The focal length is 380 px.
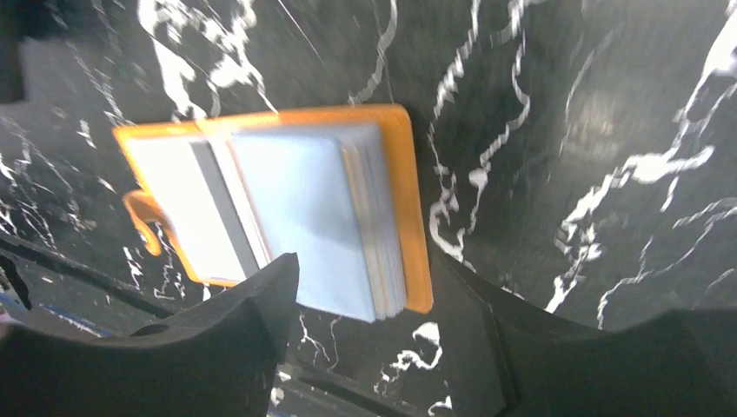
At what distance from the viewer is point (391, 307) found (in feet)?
0.60

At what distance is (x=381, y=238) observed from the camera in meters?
0.16

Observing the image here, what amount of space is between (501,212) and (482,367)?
7.9 cm

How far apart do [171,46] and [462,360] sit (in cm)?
16.9

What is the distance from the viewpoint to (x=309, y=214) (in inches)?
6.43

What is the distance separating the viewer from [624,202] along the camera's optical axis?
5.31 inches

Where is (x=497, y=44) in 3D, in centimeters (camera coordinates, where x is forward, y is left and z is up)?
(12.1, -4.2, 5.4)

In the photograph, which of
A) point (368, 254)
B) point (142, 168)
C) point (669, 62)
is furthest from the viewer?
point (142, 168)

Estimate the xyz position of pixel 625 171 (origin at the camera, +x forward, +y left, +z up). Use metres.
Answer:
(0.129, -0.089, 0.014)

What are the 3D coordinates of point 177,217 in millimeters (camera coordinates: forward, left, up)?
(210, 107, -3)

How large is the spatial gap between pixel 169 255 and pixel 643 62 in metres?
0.27

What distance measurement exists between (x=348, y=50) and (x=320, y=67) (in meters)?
0.01

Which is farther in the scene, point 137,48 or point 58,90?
point 58,90

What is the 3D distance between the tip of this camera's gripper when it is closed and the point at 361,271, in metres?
0.02

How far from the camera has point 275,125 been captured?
0.533 ft

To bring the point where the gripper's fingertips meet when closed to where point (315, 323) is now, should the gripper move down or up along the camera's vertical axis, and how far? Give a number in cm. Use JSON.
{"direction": "down", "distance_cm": 5.1}

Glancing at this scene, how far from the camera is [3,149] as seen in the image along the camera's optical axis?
0.25 meters

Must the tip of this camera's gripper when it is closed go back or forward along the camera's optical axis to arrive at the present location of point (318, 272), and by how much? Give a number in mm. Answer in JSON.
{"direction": "forward", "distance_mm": 32}

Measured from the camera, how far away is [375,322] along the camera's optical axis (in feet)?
0.71

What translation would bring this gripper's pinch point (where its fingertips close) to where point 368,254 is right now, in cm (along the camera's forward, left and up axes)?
(1.6, -0.1, 0.0)

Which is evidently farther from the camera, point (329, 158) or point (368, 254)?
point (368, 254)

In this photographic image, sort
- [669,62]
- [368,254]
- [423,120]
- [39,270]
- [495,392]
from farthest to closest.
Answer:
[39,270], [368,254], [423,120], [669,62], [495,392]

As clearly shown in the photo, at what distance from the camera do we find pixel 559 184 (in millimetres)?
139

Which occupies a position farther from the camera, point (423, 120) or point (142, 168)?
point (142, 168)

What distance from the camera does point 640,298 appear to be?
0.15 m

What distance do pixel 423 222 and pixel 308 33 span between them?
3.54 inches

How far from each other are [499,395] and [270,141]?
0.12m
